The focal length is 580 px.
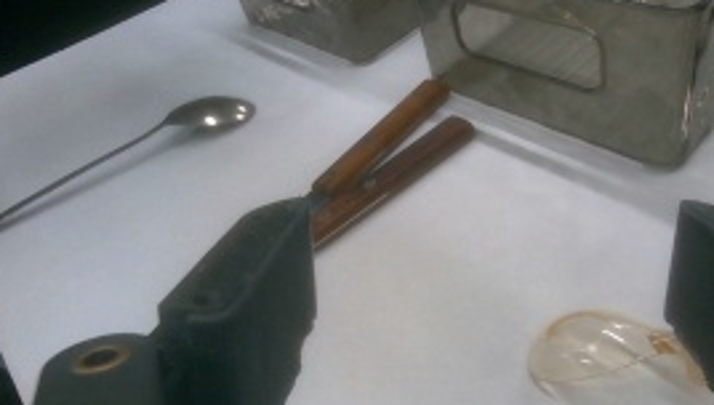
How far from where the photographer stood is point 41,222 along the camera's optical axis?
1.118 ft

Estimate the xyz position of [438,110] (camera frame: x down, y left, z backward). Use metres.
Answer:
(-0.050, -0.045, -0.313)

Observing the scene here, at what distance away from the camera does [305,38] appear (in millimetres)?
407

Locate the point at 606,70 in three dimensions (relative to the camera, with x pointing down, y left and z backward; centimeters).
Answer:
(-5.4, -10.1, -22.4)

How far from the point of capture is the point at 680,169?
0.234 metres

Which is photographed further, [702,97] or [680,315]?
[702,97]

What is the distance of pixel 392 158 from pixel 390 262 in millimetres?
58

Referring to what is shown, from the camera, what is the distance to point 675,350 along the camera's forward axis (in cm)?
18.0

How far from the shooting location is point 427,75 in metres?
0.343

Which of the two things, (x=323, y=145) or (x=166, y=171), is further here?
(x=166, y=171)

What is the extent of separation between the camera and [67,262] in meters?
0.309

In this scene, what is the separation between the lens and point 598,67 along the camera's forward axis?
0.242m

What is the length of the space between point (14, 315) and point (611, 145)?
285 millimetres

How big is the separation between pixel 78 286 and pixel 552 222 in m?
0.221

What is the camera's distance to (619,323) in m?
0.192

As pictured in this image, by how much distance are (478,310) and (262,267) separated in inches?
5.98

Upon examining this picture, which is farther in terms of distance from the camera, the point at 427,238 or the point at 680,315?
the point at 427,238
